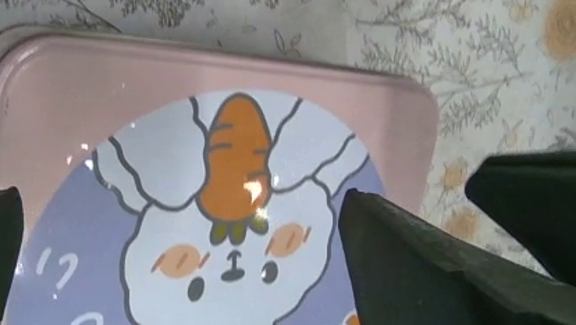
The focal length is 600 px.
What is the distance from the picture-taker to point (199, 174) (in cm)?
21.0

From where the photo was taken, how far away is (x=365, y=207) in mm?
136

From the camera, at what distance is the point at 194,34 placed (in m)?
0.257

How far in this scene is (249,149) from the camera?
21.9 centimetres

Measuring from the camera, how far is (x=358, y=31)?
1.001 feet

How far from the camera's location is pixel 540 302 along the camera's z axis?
0.275 ft

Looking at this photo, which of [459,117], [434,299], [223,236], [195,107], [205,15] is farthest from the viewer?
[459,117]

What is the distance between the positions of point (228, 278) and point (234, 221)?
0.023 m

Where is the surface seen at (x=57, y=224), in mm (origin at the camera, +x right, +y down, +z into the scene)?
(-74, 20, 184)

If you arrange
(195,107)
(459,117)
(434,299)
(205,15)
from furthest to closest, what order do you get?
(459,117) > (205,15) > (195,107) > (434,299)

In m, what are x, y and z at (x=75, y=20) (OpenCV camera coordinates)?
(-0.085, -0.057, 0.228)

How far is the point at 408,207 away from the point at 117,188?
0.131 metres

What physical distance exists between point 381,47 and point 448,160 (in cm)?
8.8

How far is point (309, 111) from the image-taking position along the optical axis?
228 millimetres

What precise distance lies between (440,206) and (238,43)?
0.170 m

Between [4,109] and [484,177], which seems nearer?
[4,109]

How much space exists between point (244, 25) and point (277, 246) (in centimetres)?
10.1

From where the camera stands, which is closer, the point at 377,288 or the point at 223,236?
the point at 377,288

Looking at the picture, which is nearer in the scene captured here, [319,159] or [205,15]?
[319,159]

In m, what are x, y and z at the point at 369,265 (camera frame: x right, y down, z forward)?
(0.017, 0.022, 0.134)

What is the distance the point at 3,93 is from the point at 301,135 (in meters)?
0.109

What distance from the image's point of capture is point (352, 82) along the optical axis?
0.235m

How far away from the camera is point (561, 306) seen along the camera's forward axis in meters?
0.082
